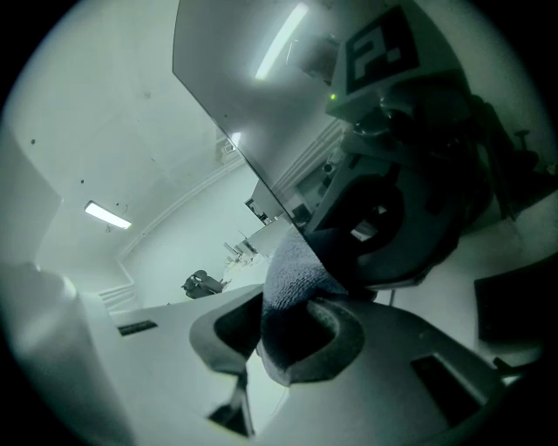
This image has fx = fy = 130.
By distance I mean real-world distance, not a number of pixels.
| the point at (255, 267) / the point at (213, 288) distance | 72.8 cm |
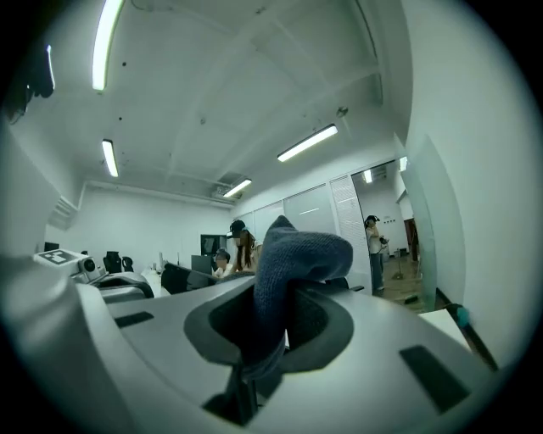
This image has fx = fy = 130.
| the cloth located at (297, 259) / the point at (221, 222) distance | 495.6 cm |
